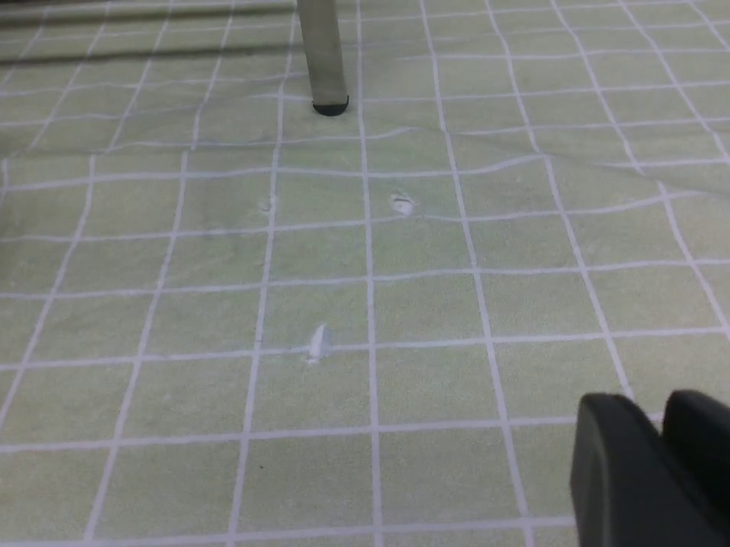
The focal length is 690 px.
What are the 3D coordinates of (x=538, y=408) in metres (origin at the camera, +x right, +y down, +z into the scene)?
(0.066, 0.051, 0.260)

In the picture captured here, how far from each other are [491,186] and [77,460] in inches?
9.06

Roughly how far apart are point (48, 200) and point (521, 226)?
243 mm

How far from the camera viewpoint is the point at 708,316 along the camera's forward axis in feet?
0.95

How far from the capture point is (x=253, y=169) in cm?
37.6

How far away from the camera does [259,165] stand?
378mm

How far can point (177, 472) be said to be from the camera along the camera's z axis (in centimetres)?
24.7

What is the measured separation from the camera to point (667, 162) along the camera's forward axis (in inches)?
14.49

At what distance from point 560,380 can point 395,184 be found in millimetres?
142

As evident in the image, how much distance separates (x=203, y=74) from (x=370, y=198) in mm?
175

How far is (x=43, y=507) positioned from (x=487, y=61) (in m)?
0.36

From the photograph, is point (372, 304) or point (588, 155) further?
point (588, 155)

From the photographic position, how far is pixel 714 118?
15.59 inches

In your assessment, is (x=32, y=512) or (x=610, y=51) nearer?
(x=32, y=512)

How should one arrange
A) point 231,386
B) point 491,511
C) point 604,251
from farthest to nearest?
point 604,251 → point 231,386 → point 491,511

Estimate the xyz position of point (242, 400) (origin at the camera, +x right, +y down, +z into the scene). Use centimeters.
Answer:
(-4.8, 5.0, 26.8)

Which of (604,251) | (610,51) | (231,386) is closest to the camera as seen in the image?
(231,386)

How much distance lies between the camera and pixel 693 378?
0.877ft

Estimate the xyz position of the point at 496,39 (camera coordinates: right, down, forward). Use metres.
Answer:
(0.090, -0.159, 0.472)

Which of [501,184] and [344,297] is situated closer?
[344,297]

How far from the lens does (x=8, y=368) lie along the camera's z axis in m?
0.28

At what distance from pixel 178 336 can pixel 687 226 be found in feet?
0.79

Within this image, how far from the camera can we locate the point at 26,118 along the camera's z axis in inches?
16.83
